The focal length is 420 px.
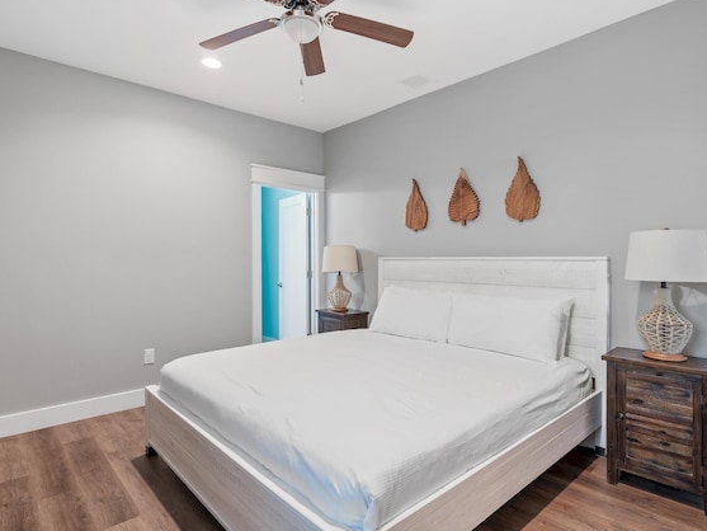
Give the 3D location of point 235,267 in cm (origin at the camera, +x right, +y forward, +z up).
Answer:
(-116, 417, -2)

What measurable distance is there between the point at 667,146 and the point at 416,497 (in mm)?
2404

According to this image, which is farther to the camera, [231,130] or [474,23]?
[231,130]

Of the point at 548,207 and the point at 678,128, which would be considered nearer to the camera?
the point at 678,128

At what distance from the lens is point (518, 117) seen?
10.2 feet

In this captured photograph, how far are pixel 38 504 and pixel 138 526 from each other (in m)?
0.64

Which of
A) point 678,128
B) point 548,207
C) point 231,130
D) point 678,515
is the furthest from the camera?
point 231,130

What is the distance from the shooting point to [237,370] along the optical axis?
2.32 meters

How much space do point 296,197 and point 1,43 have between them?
115 inches

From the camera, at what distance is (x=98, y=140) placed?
11.1 ft

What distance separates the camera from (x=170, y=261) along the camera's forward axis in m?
3.76

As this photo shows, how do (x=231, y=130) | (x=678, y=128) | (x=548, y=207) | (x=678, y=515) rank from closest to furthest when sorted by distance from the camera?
(x=678, y=515) → (x=678, y=128) → (x=548, y=207) → (x=231, y=130)

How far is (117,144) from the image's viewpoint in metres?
3.47

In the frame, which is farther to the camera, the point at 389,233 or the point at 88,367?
the point at 389,233

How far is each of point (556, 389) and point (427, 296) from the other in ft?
4.17

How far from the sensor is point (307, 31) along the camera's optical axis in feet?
6.85

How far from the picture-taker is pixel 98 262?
3.39m

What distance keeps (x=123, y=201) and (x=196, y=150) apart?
79cm

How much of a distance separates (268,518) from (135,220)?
2865mm

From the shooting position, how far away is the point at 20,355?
3.07 metres

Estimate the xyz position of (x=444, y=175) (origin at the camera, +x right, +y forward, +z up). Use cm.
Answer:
(80, 365, 79)

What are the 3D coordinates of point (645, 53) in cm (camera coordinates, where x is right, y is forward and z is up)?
(176, 247, 128)

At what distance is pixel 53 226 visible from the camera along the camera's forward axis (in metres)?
3.19
